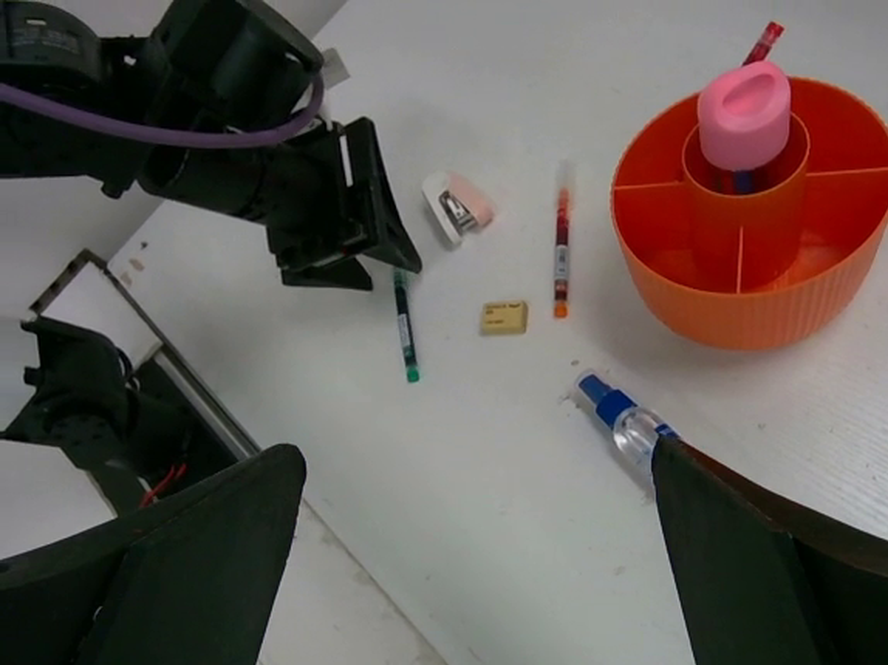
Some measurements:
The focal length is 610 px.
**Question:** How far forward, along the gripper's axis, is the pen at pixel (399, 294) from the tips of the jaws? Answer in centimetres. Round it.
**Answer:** about 29 cm

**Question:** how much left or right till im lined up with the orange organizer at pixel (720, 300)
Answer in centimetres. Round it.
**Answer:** right: 12 cm

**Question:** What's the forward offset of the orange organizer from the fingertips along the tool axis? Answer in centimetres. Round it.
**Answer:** about 15 cm

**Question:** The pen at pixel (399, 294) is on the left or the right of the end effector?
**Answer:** left

